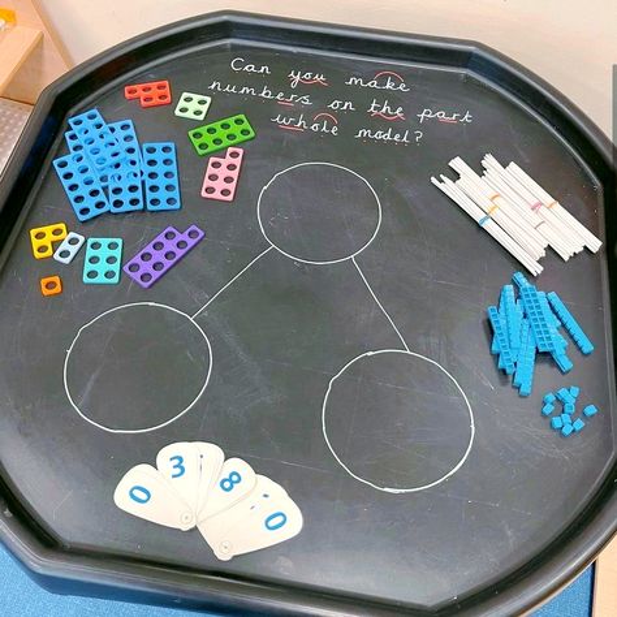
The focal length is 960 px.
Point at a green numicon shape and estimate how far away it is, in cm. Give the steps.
Position in the image: (221, 134)
Opposite edges: (191, 142), (250, 125)
Apparent span = sqrt((250 - 191)^2 + (142 - 125)^2) = 61 px
Actual span ≈ 8.0 cm
Distance = focal length * actual span / apparent span = 960 * 8.0 / 61 = 125.9 cm
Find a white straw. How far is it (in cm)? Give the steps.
Position in the image: (487, 224)
Opposite edges: (432, 177), (539, 272)
Apparent span = sqrt((539 - 432)^2 + (272 - 177)^2) = 143 px
Actual span ≈ 17.7 cm
Distance = focal length * actual span / apparent span = 960 * 17.7 / 143 = 118.8 cm
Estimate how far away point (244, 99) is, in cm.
129.1
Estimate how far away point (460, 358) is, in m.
1.112
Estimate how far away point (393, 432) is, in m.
1.072
